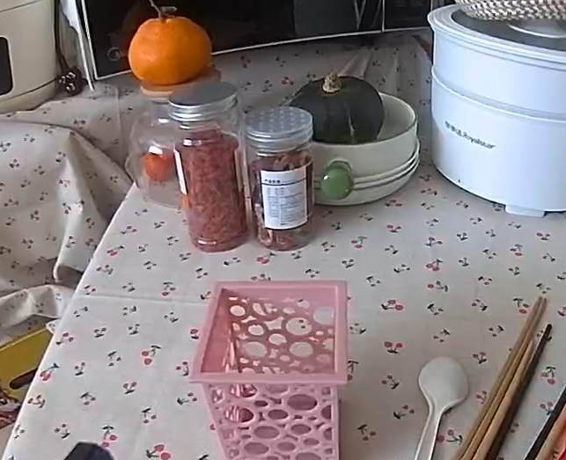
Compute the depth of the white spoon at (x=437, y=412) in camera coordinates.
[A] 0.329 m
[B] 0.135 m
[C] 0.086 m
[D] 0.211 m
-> [A]
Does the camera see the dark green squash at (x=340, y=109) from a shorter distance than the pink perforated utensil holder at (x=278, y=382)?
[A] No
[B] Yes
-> [A]
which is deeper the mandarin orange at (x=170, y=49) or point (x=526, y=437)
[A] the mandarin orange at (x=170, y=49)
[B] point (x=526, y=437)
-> [A]
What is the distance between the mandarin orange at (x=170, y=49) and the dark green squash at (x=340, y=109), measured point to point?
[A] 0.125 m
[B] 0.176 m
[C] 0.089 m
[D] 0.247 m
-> [B]
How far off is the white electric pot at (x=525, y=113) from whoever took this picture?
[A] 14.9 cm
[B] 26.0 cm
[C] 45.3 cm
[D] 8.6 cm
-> [C]
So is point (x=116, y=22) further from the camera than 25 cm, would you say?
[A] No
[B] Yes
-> [B]
